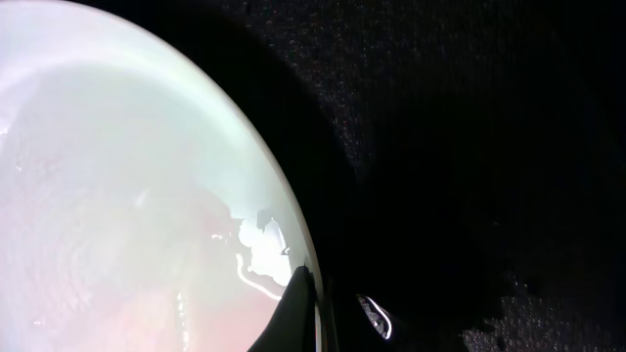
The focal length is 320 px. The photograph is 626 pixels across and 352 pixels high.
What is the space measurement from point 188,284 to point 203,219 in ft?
0.091

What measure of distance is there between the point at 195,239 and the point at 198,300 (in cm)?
2.5

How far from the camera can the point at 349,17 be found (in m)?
0.094

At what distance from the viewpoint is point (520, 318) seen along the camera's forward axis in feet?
0.315

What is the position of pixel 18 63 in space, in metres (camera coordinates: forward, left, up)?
(0.120, 0.111, 0.043)

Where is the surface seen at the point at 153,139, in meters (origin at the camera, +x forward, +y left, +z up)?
(0.113, 0.056, 0.013)

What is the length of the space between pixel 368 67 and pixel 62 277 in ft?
0.502

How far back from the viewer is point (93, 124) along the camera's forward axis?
118 millimetres

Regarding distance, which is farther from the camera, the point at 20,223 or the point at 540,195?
the point at 20,223

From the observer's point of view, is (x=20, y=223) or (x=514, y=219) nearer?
(x=514, y=219)

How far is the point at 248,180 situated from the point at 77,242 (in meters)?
0.085

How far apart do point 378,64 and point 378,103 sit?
0.037 ft

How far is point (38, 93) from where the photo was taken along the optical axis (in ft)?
0.397

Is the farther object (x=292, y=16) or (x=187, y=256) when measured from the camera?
(x=187, y=256)

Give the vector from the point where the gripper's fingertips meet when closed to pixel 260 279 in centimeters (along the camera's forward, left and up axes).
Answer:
(1.6, 1.7, -0.2)

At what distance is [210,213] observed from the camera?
11.4cm

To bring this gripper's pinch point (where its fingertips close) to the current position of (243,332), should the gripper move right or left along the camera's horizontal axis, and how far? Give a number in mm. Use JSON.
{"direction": "left", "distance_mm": 25}

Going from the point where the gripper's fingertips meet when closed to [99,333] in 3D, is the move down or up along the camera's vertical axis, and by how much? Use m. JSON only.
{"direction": "down", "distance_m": 0.034}

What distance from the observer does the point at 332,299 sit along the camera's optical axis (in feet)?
0.232

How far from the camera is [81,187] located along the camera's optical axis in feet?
0.409

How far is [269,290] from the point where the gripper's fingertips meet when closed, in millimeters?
23

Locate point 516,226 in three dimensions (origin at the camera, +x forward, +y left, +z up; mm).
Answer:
(92, -60, -15)

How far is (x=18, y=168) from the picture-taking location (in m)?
0.130

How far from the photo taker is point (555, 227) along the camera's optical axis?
0.089 m
